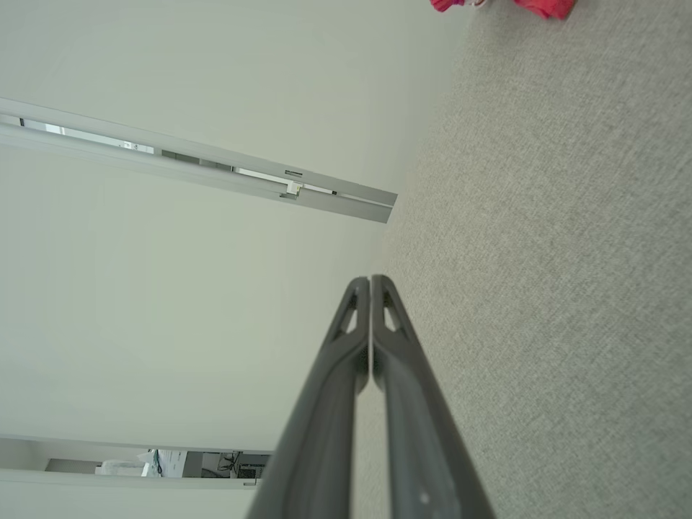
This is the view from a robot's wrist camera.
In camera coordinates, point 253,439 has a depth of 122.5 cm.
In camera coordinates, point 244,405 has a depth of 113.0 cm.
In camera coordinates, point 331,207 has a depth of 79.0 cm.
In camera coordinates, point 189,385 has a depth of 105.7 cm.
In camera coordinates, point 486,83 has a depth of 29.8 cm.
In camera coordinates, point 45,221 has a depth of 75.1 cm.
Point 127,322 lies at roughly 91.3 cm from the camera.
